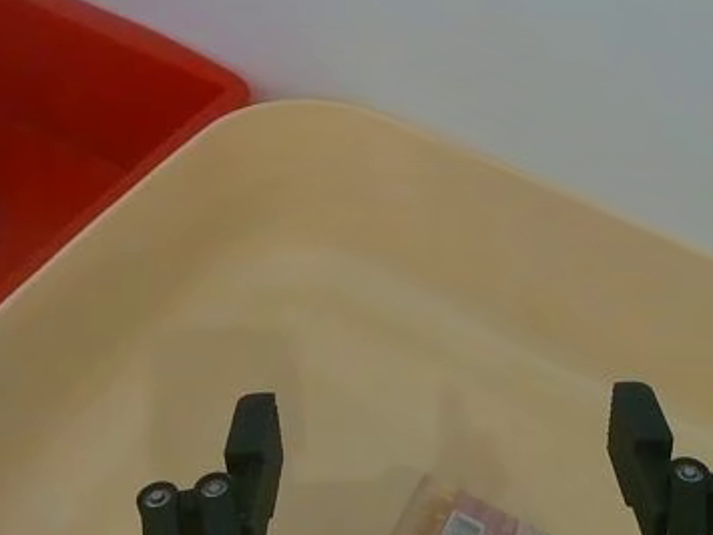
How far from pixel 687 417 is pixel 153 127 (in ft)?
0.79

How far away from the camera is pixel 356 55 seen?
0.29 meters

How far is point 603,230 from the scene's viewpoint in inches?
11.01

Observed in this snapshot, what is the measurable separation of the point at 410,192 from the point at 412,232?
1.9 centimetres

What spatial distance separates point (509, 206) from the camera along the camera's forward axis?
28.8 cm

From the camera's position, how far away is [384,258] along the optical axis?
1.059 feet

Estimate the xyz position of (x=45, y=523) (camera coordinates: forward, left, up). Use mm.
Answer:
(246, 93, -77)

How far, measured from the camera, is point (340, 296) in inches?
12.75

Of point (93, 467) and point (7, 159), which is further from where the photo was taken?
point (7, 159)

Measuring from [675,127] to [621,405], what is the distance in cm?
12.7

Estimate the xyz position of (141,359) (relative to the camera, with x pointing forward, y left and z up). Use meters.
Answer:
(0.284, 0.075, -0.032)

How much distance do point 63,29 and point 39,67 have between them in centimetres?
2.4

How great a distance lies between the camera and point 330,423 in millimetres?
289

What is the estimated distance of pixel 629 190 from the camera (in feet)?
0.90

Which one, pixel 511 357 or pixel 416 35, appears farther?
pixel 511 357

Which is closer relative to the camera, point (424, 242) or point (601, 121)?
point (601, 121)

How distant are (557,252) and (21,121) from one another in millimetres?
232

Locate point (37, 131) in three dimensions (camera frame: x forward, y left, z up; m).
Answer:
(0.344, 0.136, 0.058)

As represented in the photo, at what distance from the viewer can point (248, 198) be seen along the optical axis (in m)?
0.31

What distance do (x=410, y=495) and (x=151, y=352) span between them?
104 mm

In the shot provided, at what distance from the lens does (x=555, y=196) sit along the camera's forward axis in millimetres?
279
